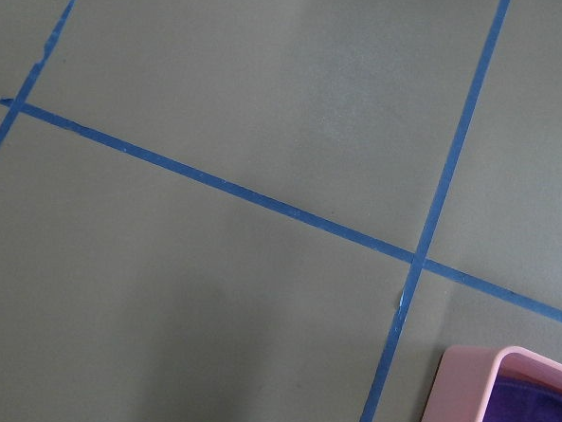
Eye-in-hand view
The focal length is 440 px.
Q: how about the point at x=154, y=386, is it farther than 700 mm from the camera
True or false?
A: False.
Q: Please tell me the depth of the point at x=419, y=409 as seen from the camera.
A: Approximately 375 mm.
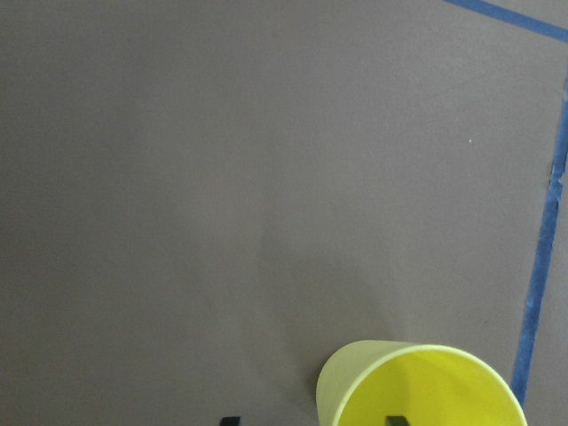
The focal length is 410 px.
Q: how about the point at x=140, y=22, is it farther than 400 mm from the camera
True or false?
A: False.
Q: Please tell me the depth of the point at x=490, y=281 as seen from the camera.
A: Approximately 251 mm.
